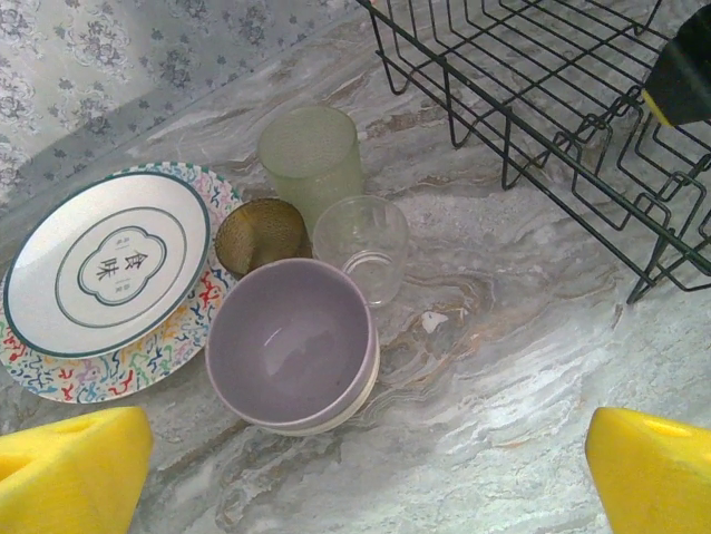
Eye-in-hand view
Which of these is closer to the viewer: the spot at pixel column 33, row 91 or the spot at pixel column 19, row 420? spot at pixel column 19, row 420
Depth to the lilac bowl near column 291, row 345, please. Report lengths in centimeters. Number only. 34.0
Camera-to-spot at pixel column 682, row 136 range? Report lengths in centimeters. Number only. 42.6
Depth reading at the spot at pixel column 512, row 467? Report lengths in centimeters. Number only. 30.9
Estimate the real-world distance between the spot at pixel column 512, row 467 and the lilac bowl near column 291, row 345. Report lengths in centimeters. Number only. 18.5
Which object has the greater depth, the spot at pixel column 234, row 291 or the spot at pixel column 325, row 69? spot at pixel column 325, row 69
